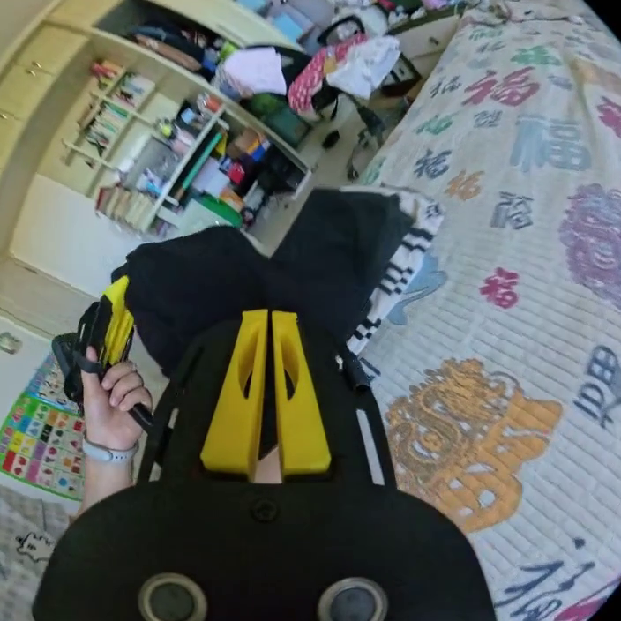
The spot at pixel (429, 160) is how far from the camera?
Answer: 17.2 in
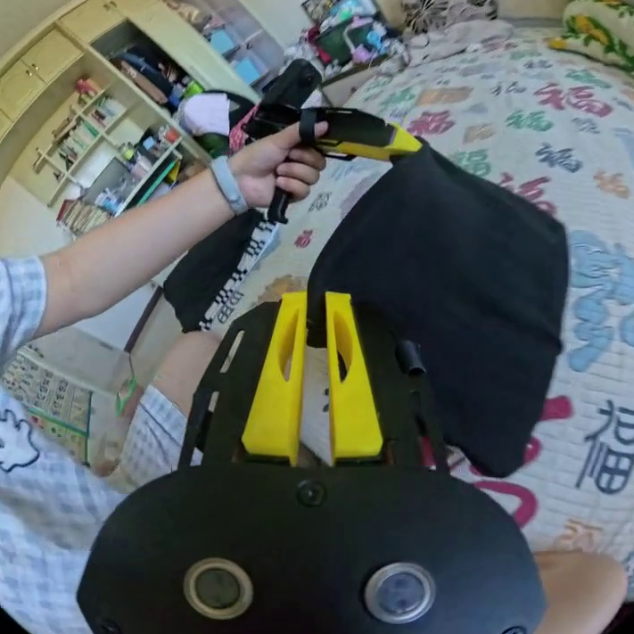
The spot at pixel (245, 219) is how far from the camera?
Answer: 24.2 in
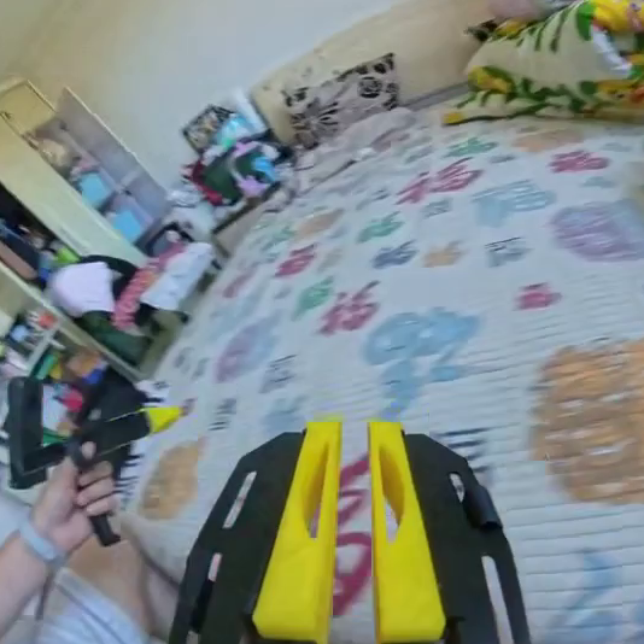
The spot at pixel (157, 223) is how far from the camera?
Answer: 120.7 in
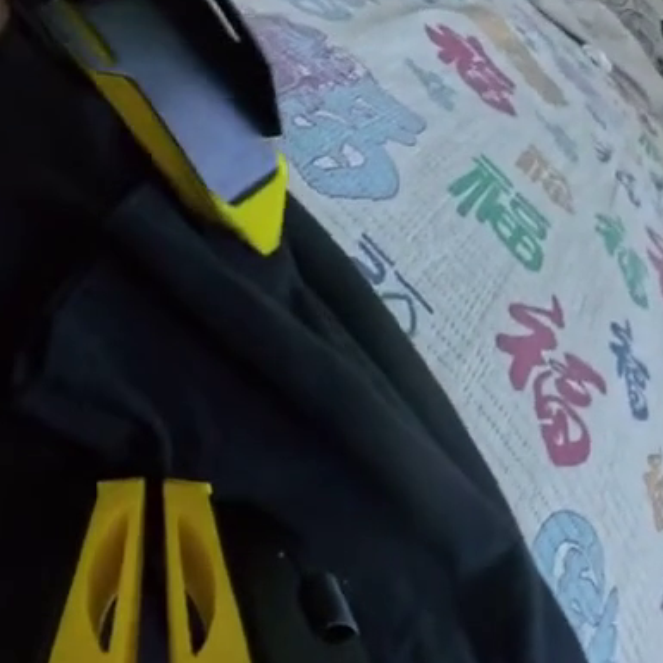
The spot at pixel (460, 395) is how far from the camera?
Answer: 11.7 in
